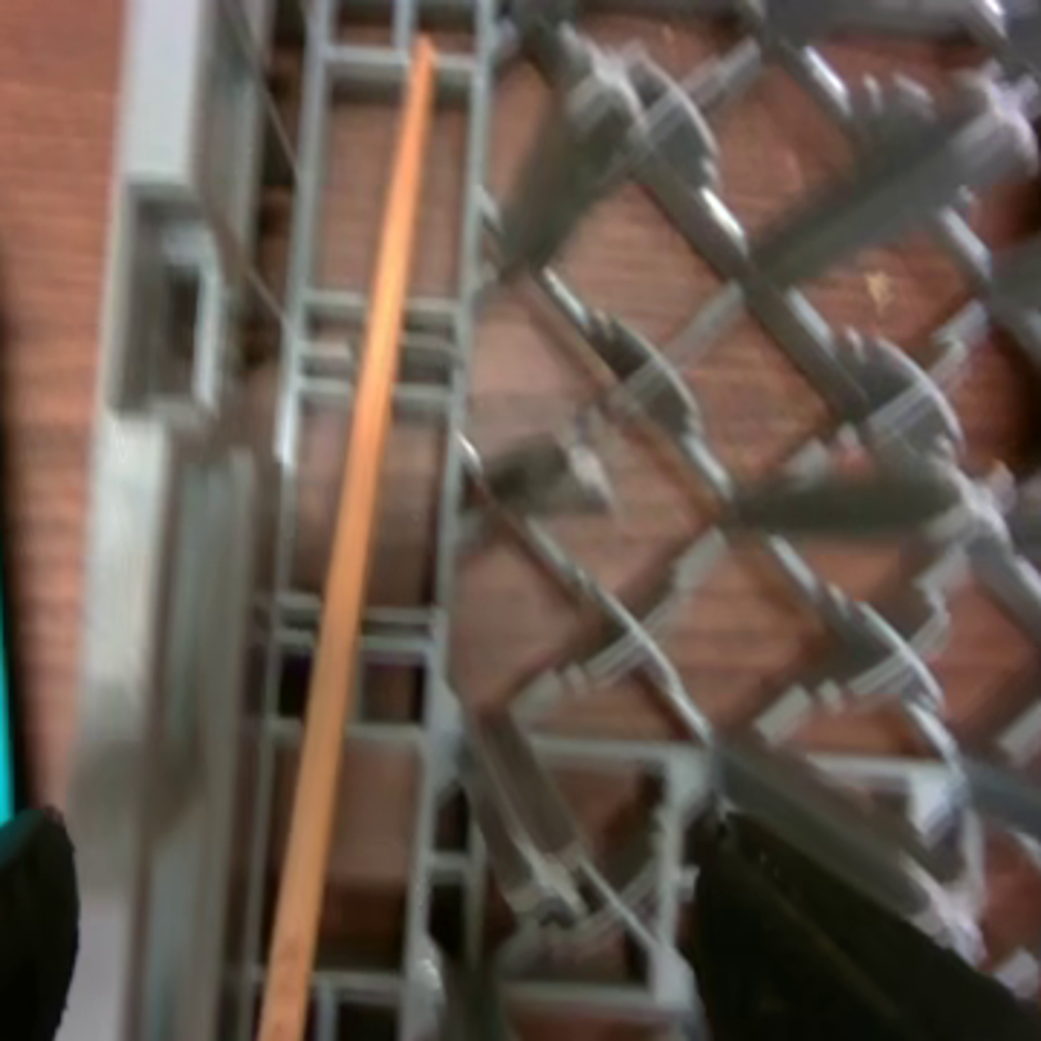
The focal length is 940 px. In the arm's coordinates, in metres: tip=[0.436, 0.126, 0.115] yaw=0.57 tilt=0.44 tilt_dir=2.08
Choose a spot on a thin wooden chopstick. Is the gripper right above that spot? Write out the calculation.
Thin wooden chopstick: pixel (336, 660)
Where the gripper would land: (371, 683)
Offset right in the image ≈ -0.007 m
Offset up in the image ≈ 0.007 m
Image right, in the arm's axes = (cos(yaw), sin(yaw)) = (cos(0.57), sin(0.57)) = (0.842, 0.540)
Image up, in the arm's axes = (-sin(yaw), cos(yaw)) = (-0.540, 0.842)
Move = offset right * image right + offset up * image up = -0.007 * (0.842, 0.540) + 0.007 * (-0.540, 0.842) = (-0.010, 0.002) m
New position = tip + move = (0.436, 0.126) + (-0.010, 0.002) = (0.426, 0.128) m
Distance to move = sqrt((-0.010)^2 + 0.002^2) = 0.010 m
Lined up (within 0.02 m)? 0.010 < 0.02, so yes
